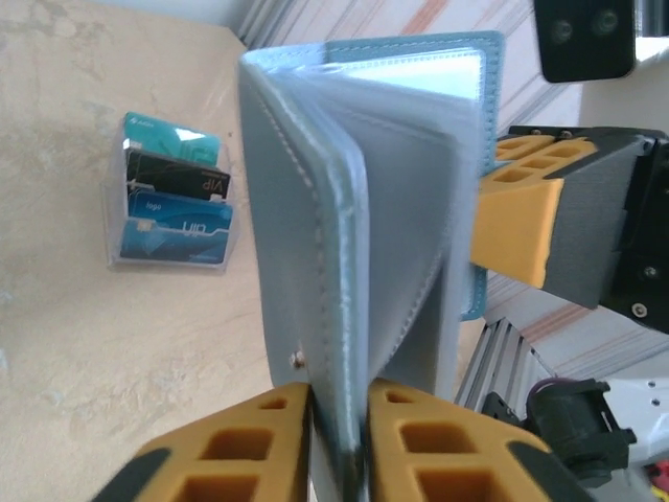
### How far into the scene is the surface at <255, 326>, counting from the camera, in mm?
386 mm

### Need the closer of the surface at <233, 97> and the surface at <233, 157> to the camera.
the surface at <233, 157>

### Which is at a greater distance from the camera, the surface at <101, 240> or the surface at <320, 241>?
the surface at <101, 240>

### quick q: the surface at <117, 147> under 800 mm from the cam?
yes

